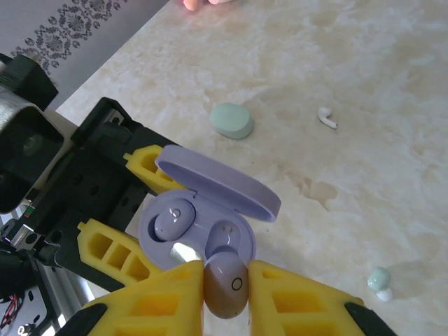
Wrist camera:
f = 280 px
As a diptych made by cutting this image in two, which panel omits the white earbud at column 325, row 117, right or left?
[A] right
[B] left
[B] left
Suppose the left side of the image were blacked out. Would the white earbud at column 325, row 117 be hidden?
[A] yes
[B] no
[B] no
